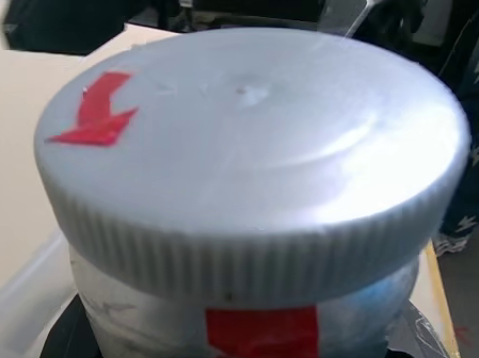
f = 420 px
I'm curious how wide the round ribbed grey cap is. Report lengths in cm. No need to be exact.
6
Say the depth of the round ribbed grey cap. Report lengths in cm. No need to be exact.
6
